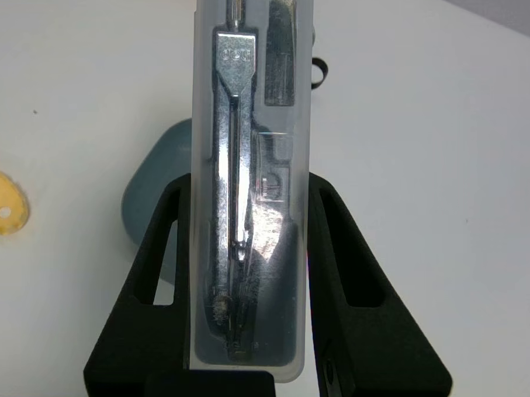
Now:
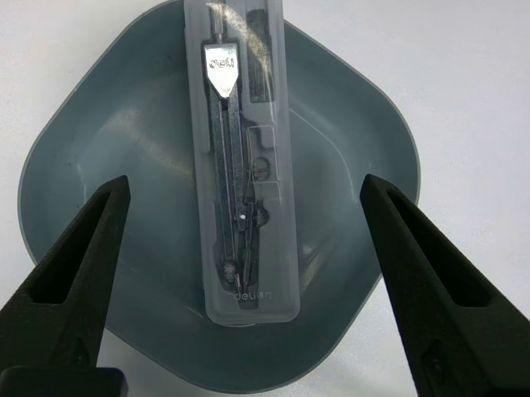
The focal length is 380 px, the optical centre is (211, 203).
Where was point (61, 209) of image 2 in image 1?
[138, 221]
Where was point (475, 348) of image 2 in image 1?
on the gripper
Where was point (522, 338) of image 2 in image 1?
on the gripper
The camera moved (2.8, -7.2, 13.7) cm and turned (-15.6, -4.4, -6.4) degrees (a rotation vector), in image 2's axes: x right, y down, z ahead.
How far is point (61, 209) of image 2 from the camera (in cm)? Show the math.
In image 1: (138, 221)
Lens distortion: small
Without the rotation = (138, 221) rotated by (15.6, 4.4, 6.4) degrees = (171, 110)
Parallax in x = 171 - 61 = 110 px
Pixels from centre = 171 - 211 = -40 px
Depth = (focal length * move right - pixels from centre * move ahead) / parallax = (380 * 2.8 - (-40) * 13.7) / 110 = (1064 - (-548)) / 110 = 1612 / 110 = 14.7 cm
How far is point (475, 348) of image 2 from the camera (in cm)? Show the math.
In image 1: it moves with the camera, so can't triangulate
Depth by eye ≈ 6.4 cm
